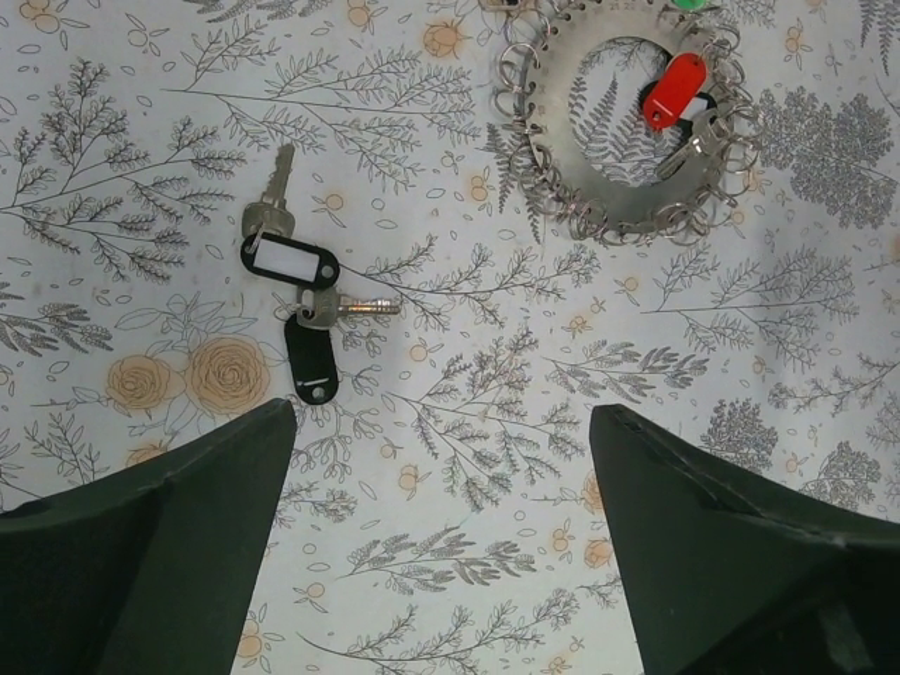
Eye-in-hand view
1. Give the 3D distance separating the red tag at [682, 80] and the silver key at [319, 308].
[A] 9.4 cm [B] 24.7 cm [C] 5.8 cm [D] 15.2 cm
B
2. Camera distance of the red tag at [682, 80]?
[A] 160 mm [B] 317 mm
B
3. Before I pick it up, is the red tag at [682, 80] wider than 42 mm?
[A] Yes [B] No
B
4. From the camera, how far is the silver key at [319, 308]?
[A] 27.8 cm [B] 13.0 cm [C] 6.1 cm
A
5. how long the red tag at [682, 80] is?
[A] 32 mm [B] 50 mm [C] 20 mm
B
